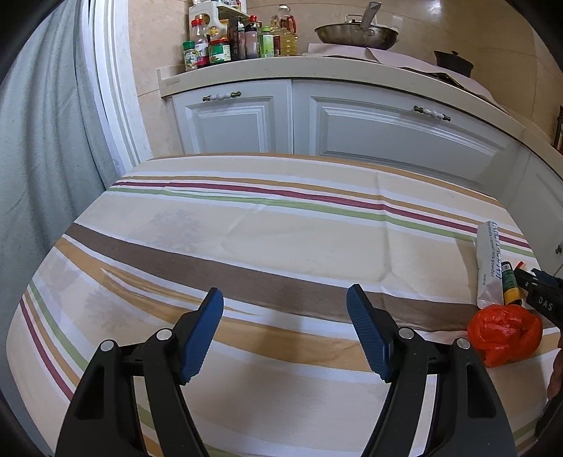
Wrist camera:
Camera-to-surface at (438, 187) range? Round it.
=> approx. 27 cm
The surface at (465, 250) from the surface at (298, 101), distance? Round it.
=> approx. 53 cm
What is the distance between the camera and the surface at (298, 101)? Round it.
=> approx. 50 cm
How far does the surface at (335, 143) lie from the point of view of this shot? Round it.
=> approx. 57 cm
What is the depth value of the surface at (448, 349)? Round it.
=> approx. 6 cm
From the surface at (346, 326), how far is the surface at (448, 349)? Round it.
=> approx. 8 cm
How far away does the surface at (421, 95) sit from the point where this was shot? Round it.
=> approx. 39 cm
